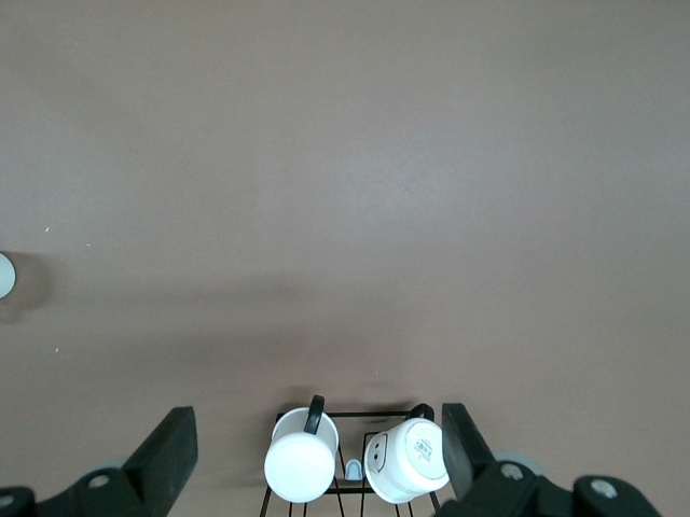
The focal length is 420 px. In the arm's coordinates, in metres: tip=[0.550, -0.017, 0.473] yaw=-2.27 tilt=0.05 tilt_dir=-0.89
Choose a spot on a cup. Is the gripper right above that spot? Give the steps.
Cup: at (300, 458)
Going straight down, the gripper lands at: (335, 277)
Offset right in the image ≈ -0.043 m
Offset up in the image ≈ -0.197 m
Image right, in the arm's axes = (cos(yaw), sin(yaw)) = (cos(-2.27), sin(-2.27)) = (-0.644, -0.765)
Image up, in the arm's axes = (-sin(yaw), cos(yaw)) = (0.765, -0.644)
Move = offset right × image right + offset up × image up = -0.043 × (-0.644, -0.765) + (-0.197) × (0.765, -0.644) = (-0.123, 0.160) m
Goal = tip + move = (0.550, -0.017) + (-0.123, 0.160) = (0.427, 0.143) m
Distance to move = √((-0.123)² + 0.160²) = 0.202 m
Lined up (within 0.02 m)? 0.202 ≥ 0.02, so no
